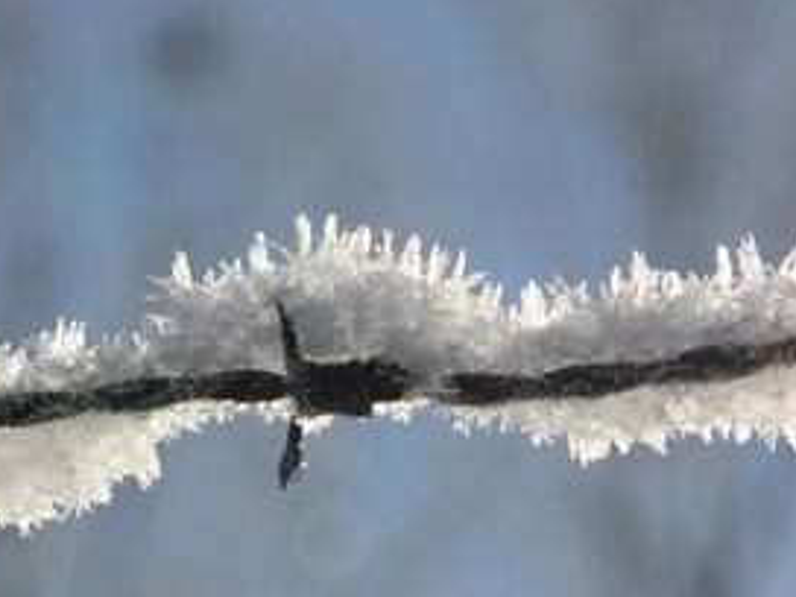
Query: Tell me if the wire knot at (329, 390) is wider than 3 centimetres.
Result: no
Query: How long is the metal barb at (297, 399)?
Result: 2.7 centimetres
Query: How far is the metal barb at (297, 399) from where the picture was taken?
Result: 35.6 centimetres
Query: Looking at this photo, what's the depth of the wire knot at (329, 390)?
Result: 35.6 centimetres
